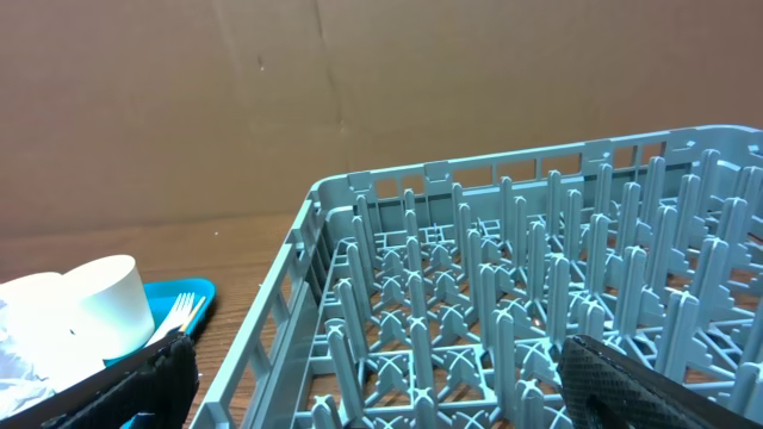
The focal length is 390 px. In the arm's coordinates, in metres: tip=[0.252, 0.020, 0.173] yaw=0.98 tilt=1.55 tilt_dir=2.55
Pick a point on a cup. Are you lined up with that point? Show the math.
Cup: at (107, 303)
Where the gripper would land if lowered straight down: below the picture
Gap right in the picture: about -0.268 m
Gap up in the picture: about 0.208 m
Picture right, in the arm's axes = (cos(yaw), sin(yaw)) = (cos(0.98), sin(0.98)) = (0.557, 0.830)
Picture up, in the arm's axes = (-sin(yaw), cos(yaw)) = (-0.830, 0.557)
Move = gap right * picture right + gap up * picture up = -0.268 * (0.557, 0.830) + 0.208 * (-0.830, 0.557) = (-0.322, -0.107) m
New position = tip + move = (0.252, 0.020) + (-0.322, -0.107) = (-0.070, -0.087) m
Distance to move = sqrt((-0.322)^2 + (-0.107)^2) = 0.339 m
Lined up (within 0.02 m)? 0.339 >= 0.02, so no
